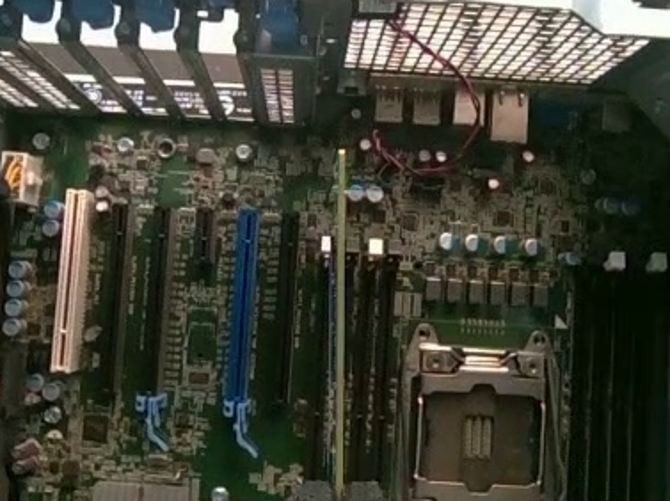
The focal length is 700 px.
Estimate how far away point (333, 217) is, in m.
0.34
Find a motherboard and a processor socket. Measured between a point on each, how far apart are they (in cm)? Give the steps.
Motherboard: pixel (255, 315), depth ≈ 33.8 cm
Processor socket: pixel (475, 429), depth ≈ 33.2 cm
Offset in the image plane ≈ 11.8 cm
Depth offset = 33.8 - 33.2 = 0.6 cm
Straight-line distance = √(offset in the image plane² + depth offset²) = √(11.8² + 0.6²) = 11.8 cm
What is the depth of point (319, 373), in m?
0.34
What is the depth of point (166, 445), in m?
0.32
